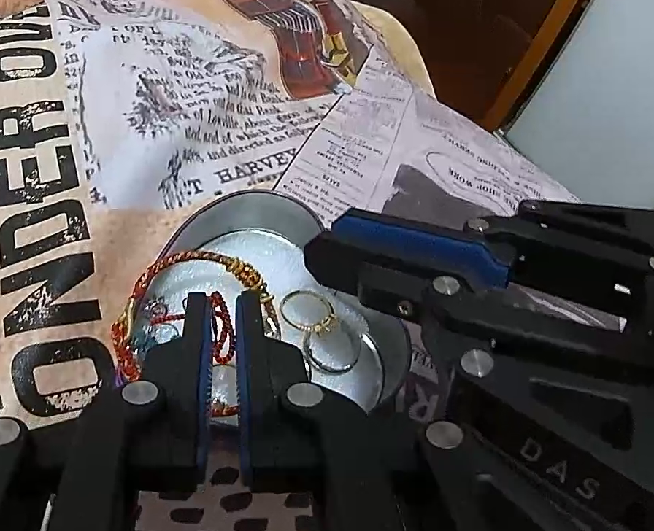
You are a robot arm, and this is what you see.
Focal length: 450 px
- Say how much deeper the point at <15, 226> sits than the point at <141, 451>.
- 8.7 cm
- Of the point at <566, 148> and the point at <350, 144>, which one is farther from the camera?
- the point at <566, 148>
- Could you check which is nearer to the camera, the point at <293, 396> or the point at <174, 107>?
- the point at <293, 396>
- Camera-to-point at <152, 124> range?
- 20.1 cm
